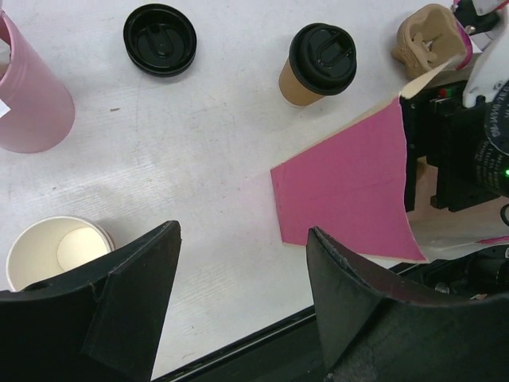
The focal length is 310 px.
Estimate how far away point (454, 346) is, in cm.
4.5
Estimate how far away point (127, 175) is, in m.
0.40
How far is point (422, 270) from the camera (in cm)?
50.8
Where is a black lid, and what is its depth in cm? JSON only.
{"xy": [160, 35], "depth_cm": 40.6}
